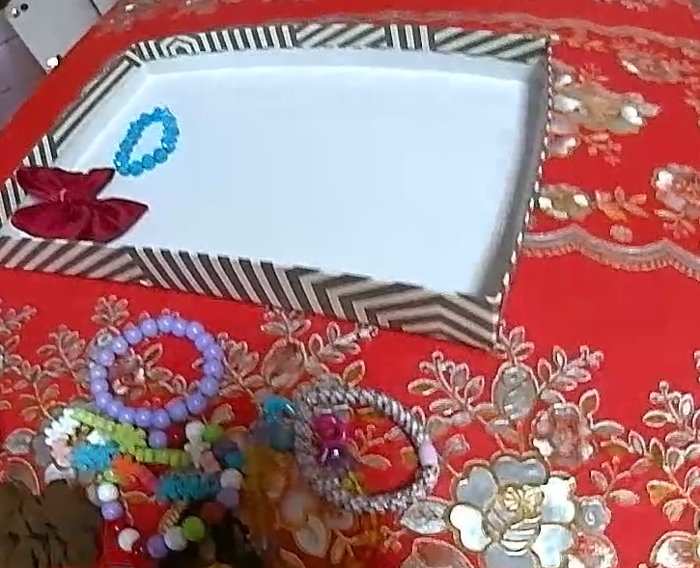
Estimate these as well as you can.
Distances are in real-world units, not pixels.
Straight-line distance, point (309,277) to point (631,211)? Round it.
The 3D distance between point (309,277) and point (631,211) comes to 0.18 meters.
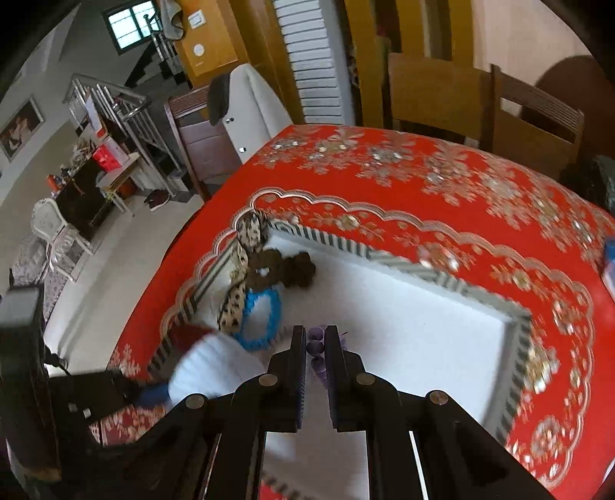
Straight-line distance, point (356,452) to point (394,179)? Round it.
The 3D distance between point (356,452) and point (394,179) comes to 0.34 meters.
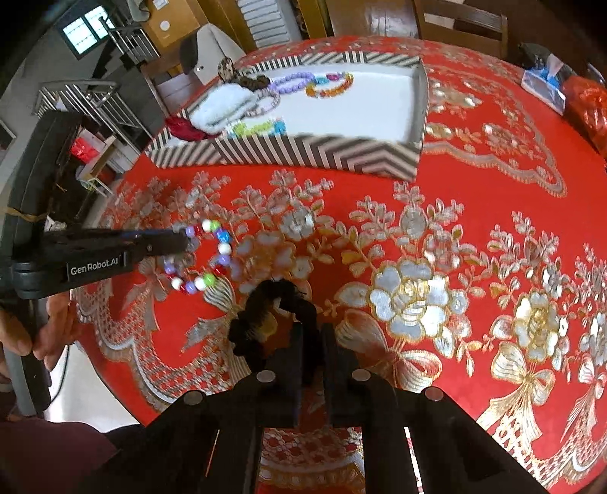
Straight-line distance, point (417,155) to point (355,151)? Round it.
The 3D distance between point (417,155) and point (355,151) comes to 0.04 meters.
